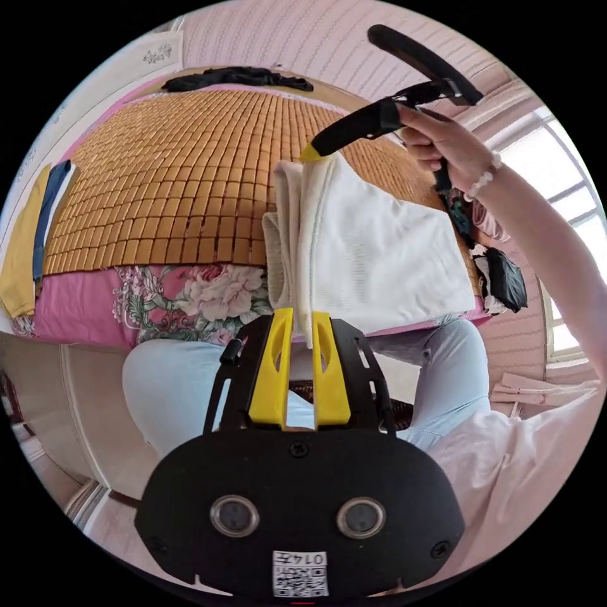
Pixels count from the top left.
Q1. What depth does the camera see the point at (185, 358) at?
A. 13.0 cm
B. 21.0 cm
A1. B. 21.0 cm

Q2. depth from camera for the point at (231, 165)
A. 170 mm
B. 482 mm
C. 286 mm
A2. C. 286 mm

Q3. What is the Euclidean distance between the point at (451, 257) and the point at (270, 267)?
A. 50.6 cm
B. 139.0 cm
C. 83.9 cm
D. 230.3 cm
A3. A. 50.6 cm

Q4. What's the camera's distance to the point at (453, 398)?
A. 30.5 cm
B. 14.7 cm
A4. A. 30.5 cm

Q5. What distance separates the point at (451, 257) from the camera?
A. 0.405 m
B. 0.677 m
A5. A. 0.405 m

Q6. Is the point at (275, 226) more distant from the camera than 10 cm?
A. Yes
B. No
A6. A. Yes

